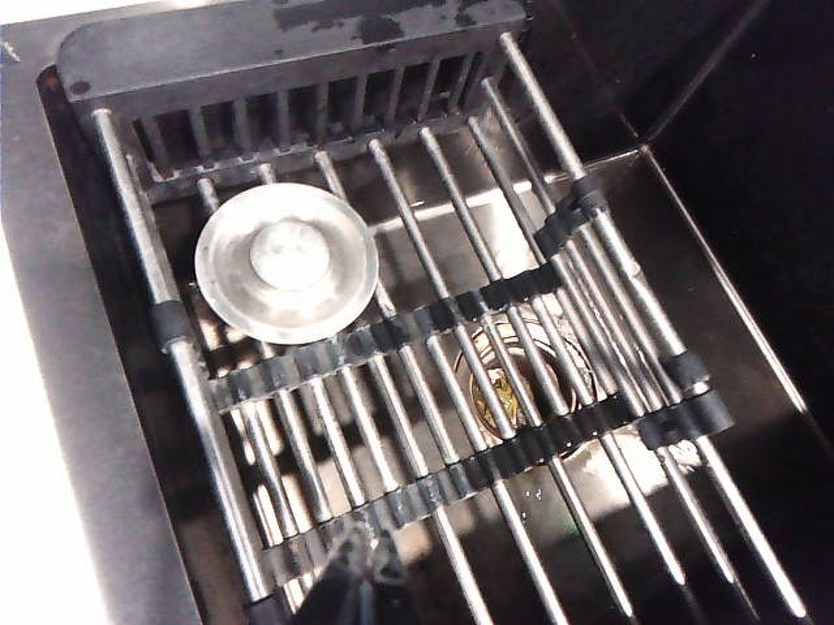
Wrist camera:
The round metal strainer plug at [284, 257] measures 86 mm across.
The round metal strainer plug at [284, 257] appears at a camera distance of 283 mm.
